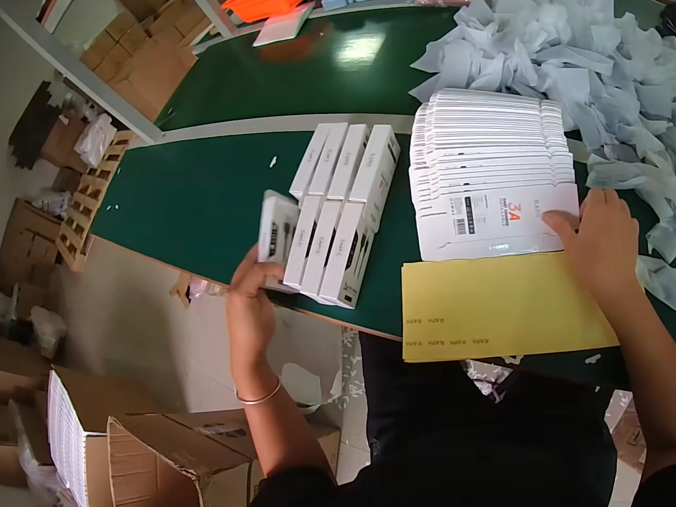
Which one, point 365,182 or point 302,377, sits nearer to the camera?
point 365,182

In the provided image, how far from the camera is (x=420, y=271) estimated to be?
0.397 metres

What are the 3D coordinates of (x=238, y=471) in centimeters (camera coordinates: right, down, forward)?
(-22.8, 43.9, 54.9)

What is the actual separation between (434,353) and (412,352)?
0.084 ft

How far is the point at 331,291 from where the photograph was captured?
0.375 meters

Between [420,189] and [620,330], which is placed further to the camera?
[420,189]

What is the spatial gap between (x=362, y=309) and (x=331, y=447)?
84.9 cm

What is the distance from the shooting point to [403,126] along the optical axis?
18.80 inches

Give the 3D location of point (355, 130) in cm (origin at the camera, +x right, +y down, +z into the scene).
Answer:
(2.0, -17.3, 44.1)

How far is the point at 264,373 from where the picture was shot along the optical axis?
398mm

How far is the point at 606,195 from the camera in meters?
0.269

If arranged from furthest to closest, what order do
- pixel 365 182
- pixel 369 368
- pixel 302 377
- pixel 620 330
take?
pixel 302 377, pixel 369 368, pixel 365 182, pixel 620 330

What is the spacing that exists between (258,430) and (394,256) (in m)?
0.298

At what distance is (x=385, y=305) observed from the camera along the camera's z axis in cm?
40.5

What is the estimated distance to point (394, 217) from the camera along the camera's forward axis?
43.7 cm

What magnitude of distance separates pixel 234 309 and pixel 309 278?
0.336ft

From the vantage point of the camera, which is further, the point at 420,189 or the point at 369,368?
the point at 369,368

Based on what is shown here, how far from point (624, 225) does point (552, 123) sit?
0.166 meters

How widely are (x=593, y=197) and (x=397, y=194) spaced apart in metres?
0.259

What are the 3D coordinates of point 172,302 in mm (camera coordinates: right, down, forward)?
(-930, 250, 1643)

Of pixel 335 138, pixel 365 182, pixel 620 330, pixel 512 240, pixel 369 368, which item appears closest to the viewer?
pixel 620 330

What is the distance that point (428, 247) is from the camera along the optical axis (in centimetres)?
39.7

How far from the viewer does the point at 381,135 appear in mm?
419
